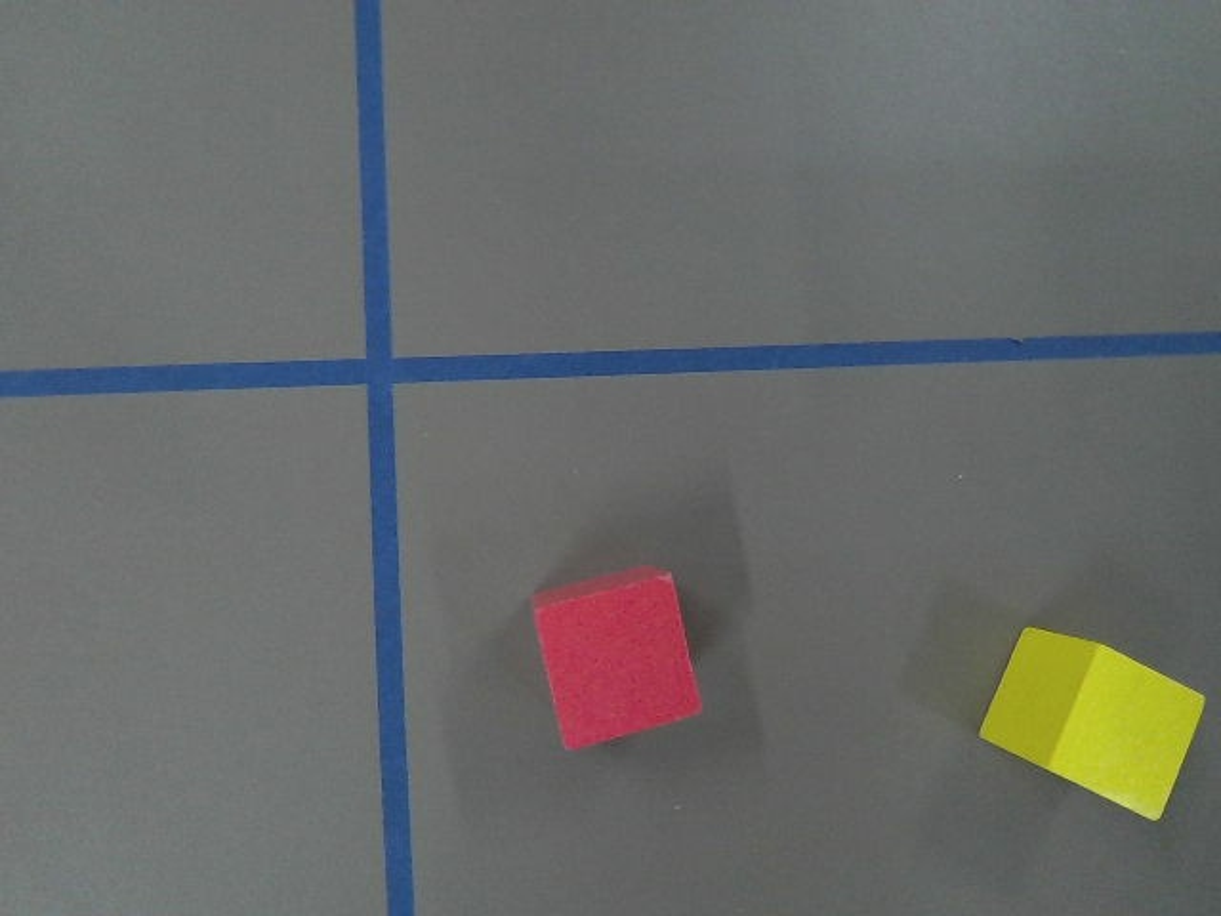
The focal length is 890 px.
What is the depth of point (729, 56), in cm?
36.9
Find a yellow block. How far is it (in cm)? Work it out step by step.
Location: (1078, 710)
Endpoints: (1065, 778), (1123, 658)
Span in the image = √((1123 − 1065)² + (778 − 658)²) = 133 px
Real span ≈ 4.9 cm
Depth = focal length × real span ÷ span in the image = 890 × 4.9 ÷ 133 = 32.8 cm
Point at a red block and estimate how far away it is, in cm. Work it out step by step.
Location: (613, 638)
Endpoints: (548, 671), (686, 640)
Span in the image = √((686 − 548)² + (671 − 640)²) = 141 px
Real span ≈ 4.9 cm
Depth = focal length × real span ÷ span in the image = 890 × 4.9 ÷ 141 = 30.9 cm
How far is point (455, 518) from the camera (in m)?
0.348
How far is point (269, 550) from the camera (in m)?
0.339
